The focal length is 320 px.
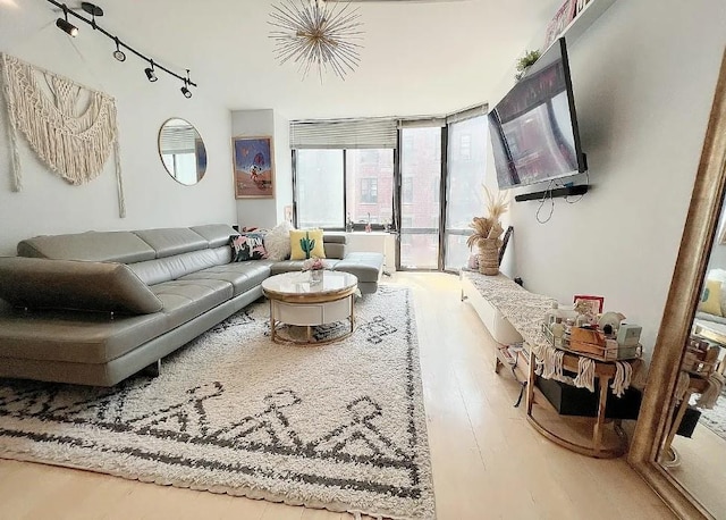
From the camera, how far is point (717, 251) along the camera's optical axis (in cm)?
114

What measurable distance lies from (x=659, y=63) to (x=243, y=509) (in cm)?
251

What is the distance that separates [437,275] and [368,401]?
142 inches

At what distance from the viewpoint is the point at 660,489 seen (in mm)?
1206

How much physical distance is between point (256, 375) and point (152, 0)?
8.76ft

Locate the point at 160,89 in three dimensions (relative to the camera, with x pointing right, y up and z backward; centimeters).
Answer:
(-213, 180, -339)

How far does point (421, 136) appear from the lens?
514cm

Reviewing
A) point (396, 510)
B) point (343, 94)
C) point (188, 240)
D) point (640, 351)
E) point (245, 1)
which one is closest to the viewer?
point (396, 510)

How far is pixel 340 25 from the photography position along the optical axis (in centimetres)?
250

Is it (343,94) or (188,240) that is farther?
(343,94)

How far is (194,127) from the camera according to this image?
13.0 feet

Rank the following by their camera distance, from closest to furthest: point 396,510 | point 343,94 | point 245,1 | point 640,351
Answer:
point 396,510 < point 640,351 < point 245,1 < point 343,94

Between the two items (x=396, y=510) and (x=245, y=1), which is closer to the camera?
(x=396, y=510)

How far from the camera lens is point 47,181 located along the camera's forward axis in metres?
2.35

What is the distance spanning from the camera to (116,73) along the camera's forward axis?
287 cm

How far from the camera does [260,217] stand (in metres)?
5.01

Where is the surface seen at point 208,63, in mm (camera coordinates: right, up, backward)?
(-1564, 1987, -3254)

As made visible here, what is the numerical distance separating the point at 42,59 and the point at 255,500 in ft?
10.4

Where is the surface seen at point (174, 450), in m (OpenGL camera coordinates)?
(-0.84, -0.85, -1.44)

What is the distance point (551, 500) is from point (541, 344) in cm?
61

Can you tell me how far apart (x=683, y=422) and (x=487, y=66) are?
129 inches

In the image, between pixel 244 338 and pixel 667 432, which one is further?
pixel 244 338

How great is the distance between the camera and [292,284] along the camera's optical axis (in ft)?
8.93
